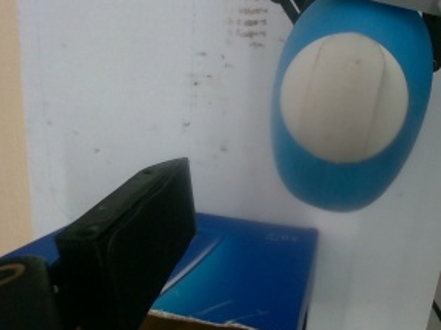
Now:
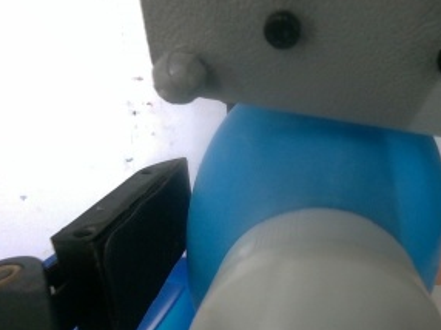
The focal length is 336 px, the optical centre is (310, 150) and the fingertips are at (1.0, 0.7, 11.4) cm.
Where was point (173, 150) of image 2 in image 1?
[225, 118]
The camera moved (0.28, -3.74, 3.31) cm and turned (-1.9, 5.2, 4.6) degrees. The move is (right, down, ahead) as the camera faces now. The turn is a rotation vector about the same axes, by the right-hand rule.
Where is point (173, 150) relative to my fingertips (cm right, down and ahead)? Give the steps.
In image 1: (225, 118)
Lens distortion: small
Corrected for the turn = (225, 118) rotated by (1.9, -5.2, -4.6) degrees = (189, 114)
Disparity in y = 114 − 150 = -36 px
Pixels from centre = 114 − 150 = -36 px
Depth = (focal length × move down − pixels from centre × move ahead) / disparity = (336 × (-3.74) − (-36) × 3.31) / (-36) = (-1256.64 − (-119.16)) / (-36) = -1137.48 / (-36) = 31.6 cm
Right of the camera = (x − centre x) × depth / focal length = (173 − 310) × 31.6 / 336 = -12.9 cm
Down from the camera = (y − centre y) × depth / focal length = (150 − 150) × 31.6 / 336 = 0.0 cm
Offset = (right, down, depth) − fingertips = (-12.9, 0.0, 31.6) − (1.0, 0.7, 11.4) = (-13.9, -0.7, 20.2) cm
Would the fingertips close on that exact spot? no
